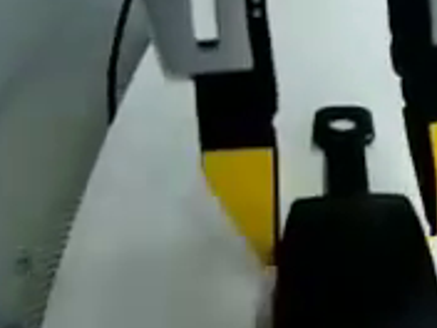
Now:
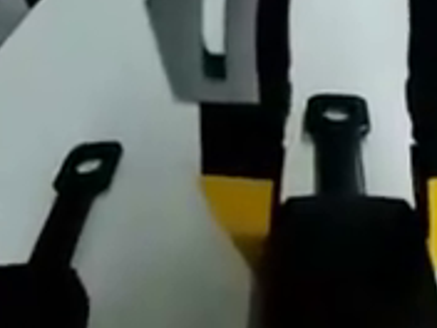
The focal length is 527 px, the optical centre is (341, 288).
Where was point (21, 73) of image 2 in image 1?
hidden
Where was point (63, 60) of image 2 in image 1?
hidden
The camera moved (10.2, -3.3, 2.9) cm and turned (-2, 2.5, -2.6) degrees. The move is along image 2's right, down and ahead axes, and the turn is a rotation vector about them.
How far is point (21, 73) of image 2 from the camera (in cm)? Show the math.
Match in image 1: hidden, so can't triangulate
Depth ≈ 26.4 cm
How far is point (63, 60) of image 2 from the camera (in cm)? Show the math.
Match in image 1: hidden, so can't triangulate
Depth ≈ 26.9 cm
